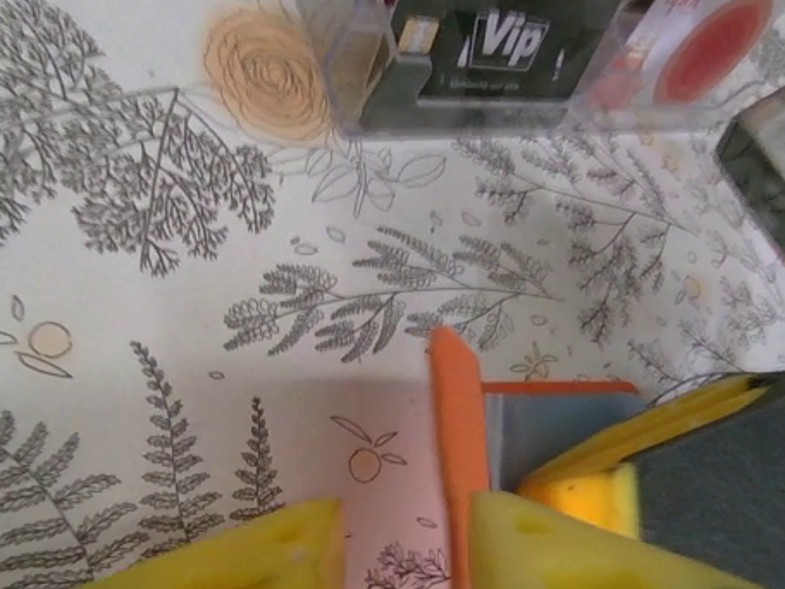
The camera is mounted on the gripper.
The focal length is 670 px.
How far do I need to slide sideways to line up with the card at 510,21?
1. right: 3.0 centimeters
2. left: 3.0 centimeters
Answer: 1. right: 3.0 centimeters
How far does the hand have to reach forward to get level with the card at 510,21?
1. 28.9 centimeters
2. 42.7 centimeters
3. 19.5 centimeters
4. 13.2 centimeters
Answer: 4. 13.2 centimeters
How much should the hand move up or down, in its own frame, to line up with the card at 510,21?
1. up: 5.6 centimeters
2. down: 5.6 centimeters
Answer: 1. up: 5.6 centimeters
